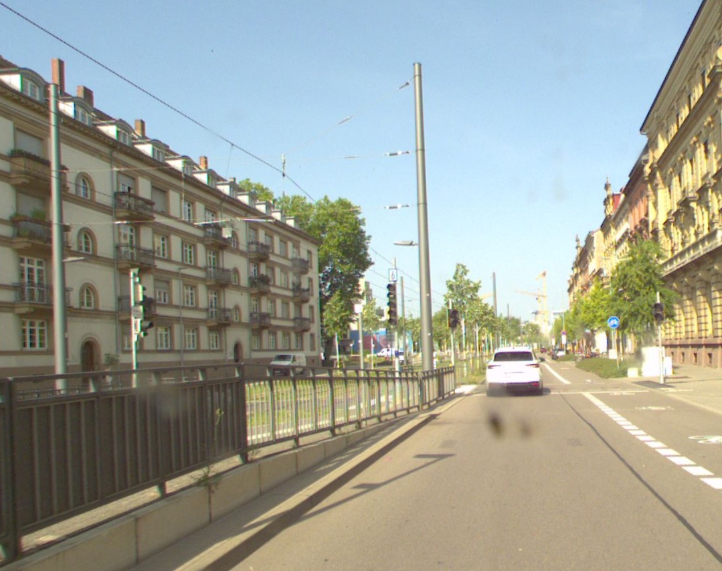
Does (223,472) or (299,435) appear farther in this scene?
(299,435)

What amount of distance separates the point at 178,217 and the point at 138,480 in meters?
49.4

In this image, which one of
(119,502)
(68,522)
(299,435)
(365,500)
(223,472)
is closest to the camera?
(68,522)

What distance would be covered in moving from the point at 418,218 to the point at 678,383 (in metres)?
11.6

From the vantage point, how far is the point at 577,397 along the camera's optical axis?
17666 millimetres

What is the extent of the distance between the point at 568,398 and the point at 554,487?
12.1m

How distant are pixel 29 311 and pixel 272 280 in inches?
1283

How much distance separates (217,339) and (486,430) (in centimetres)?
4703

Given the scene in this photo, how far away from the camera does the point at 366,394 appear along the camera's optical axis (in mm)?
11302

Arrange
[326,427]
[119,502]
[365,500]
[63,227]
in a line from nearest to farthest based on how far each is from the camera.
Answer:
[119,502] → [365,500] → [326,427] → [63,227]

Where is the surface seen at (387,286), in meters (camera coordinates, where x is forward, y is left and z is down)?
(21.27, -1.00, 0.03)

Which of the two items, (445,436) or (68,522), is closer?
(68,522)

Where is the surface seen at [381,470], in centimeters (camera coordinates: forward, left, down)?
(809, -29, 229)

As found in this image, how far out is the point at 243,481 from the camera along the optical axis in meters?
6.27

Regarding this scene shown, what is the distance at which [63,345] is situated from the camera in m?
39.9

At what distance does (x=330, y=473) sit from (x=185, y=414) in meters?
2.29

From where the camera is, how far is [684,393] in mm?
17293

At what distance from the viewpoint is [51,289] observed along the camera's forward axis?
125 ft

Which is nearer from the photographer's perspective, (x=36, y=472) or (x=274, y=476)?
(x=36, y=472)

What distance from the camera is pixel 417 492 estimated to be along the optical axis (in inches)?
268

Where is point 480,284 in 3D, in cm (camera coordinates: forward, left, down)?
(3544, -677, -6)

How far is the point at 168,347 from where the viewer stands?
49.9 m

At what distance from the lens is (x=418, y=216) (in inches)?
757
